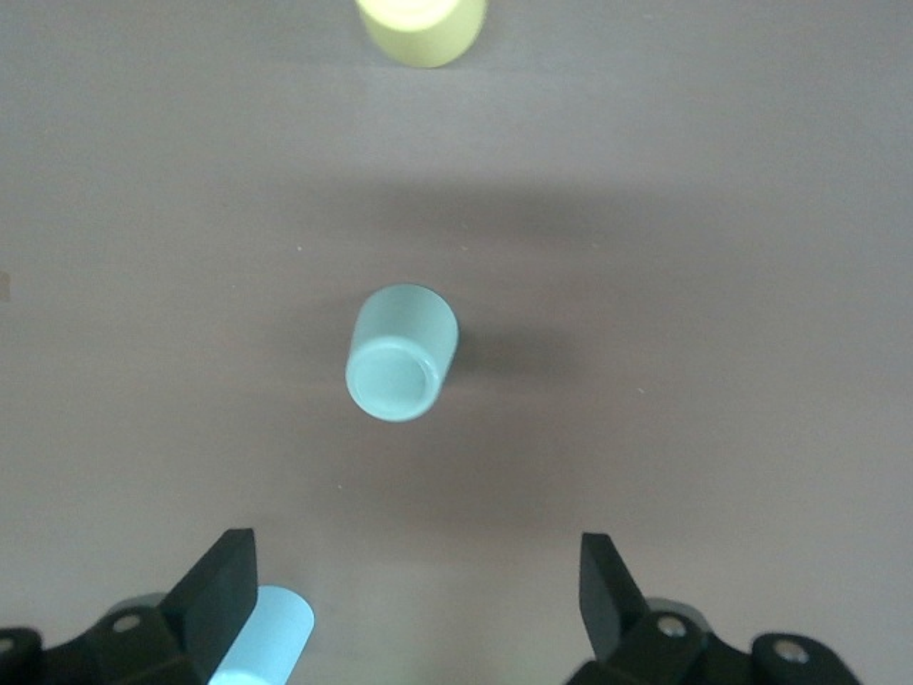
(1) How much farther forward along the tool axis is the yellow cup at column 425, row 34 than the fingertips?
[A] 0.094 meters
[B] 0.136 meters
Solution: B
